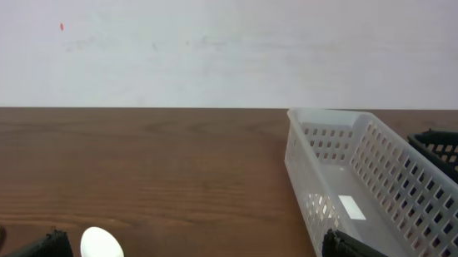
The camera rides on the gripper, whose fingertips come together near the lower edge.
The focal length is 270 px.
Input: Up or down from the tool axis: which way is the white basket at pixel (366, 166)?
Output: down
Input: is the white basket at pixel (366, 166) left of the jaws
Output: no
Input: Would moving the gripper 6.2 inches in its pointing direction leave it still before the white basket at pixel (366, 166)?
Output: yes
